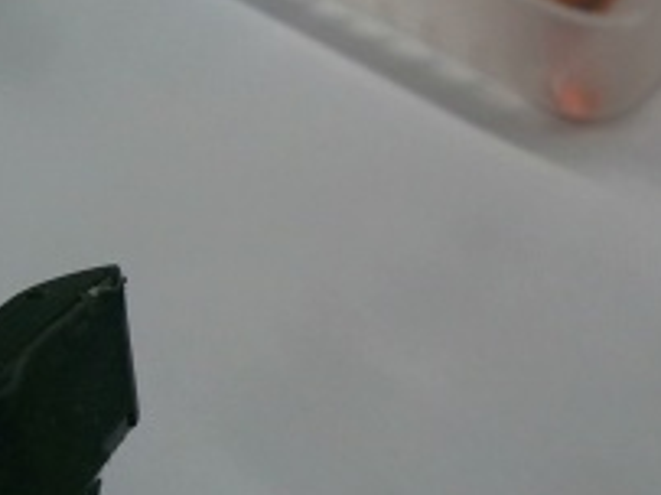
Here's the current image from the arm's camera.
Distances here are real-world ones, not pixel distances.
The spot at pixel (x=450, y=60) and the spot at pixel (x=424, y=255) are 0.10 meters apart.
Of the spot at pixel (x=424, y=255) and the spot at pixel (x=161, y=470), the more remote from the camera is the spot at pixel (x=424, y=255).
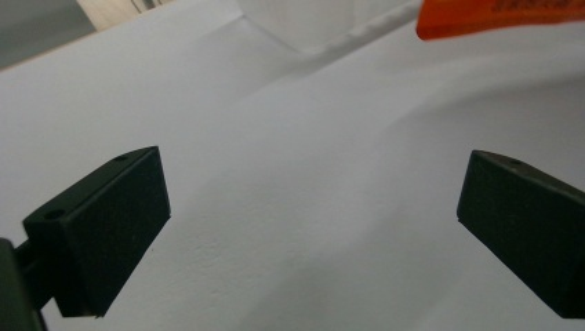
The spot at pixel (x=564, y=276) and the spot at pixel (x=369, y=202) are 0.11 meters apart.
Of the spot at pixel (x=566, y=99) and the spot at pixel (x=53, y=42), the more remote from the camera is the spot at pixel (x=53, y=42).
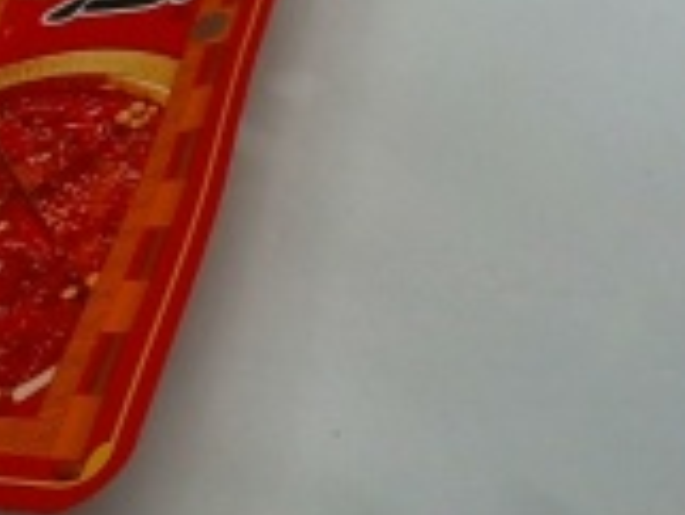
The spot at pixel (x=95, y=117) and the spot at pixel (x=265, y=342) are 0.05 meters apart.
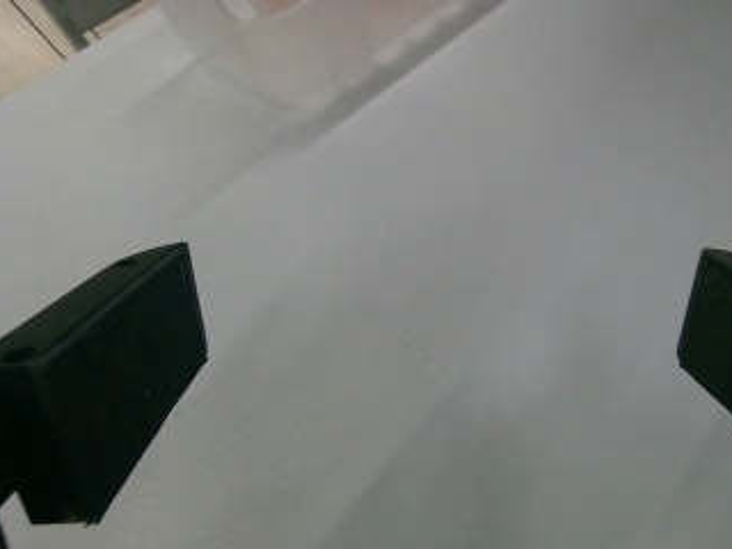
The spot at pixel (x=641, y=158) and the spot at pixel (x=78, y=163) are 0.29 meters apart.
